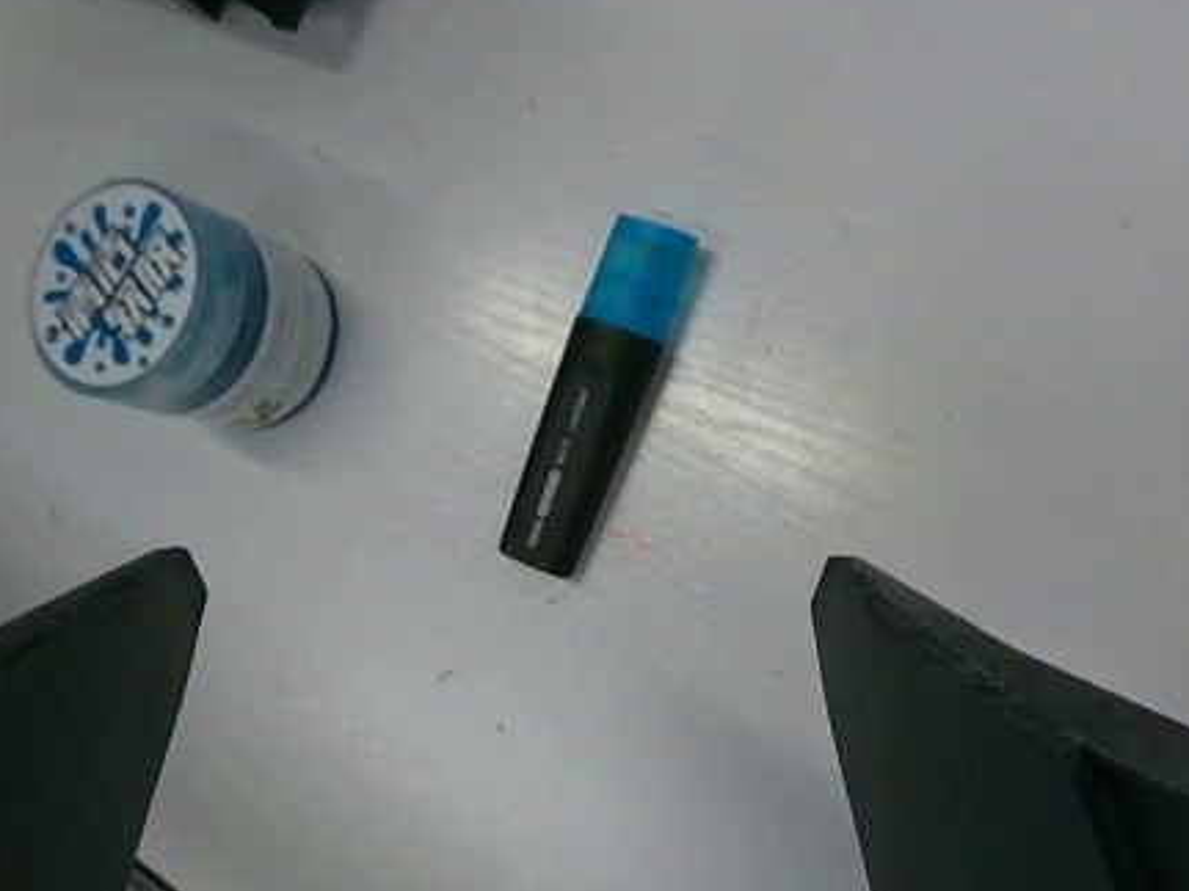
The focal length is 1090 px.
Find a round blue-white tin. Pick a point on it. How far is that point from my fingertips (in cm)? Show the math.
Where the fingertips would meet: at (500, 581), depth ≈ 14.9 cm
Round blue-white tin: at (166, 310), depth ≈ 29.5 cm
Ahead = object depth − fingertip depth = 29.5 − 14.9 = 14.6 cm
Right of the fingertips ≈ -9.7 cm
Down from the fingertips ≈ -5.5 cm
Distance = √(ahead² + right² + down²) = √(14.6² + (-9.7)² + (-5.5)²) = 18.4 cm
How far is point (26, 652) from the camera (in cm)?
10.5
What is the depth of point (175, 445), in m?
0.373
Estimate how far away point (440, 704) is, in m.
0.327
